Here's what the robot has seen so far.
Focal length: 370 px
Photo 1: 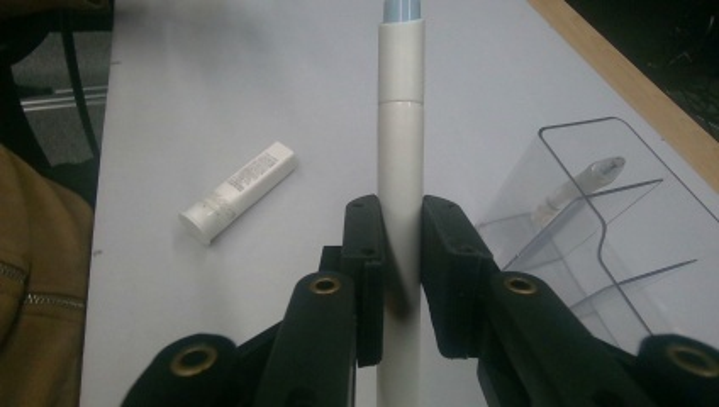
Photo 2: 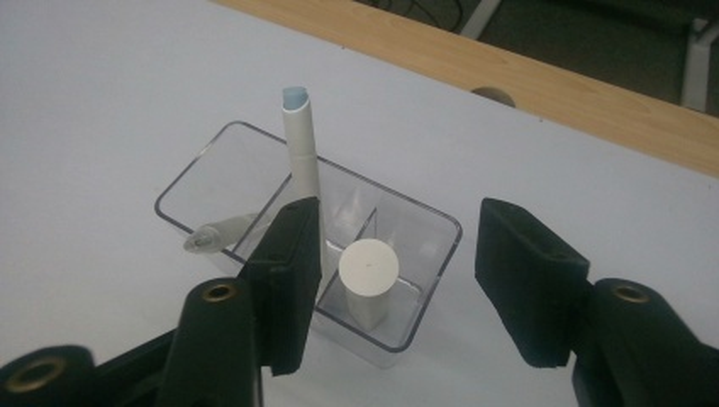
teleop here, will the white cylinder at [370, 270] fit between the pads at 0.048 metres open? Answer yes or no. yes
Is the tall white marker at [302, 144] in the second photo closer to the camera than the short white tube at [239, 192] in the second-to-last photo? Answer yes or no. yes
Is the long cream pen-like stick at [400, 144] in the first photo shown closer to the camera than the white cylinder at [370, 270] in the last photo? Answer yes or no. yes
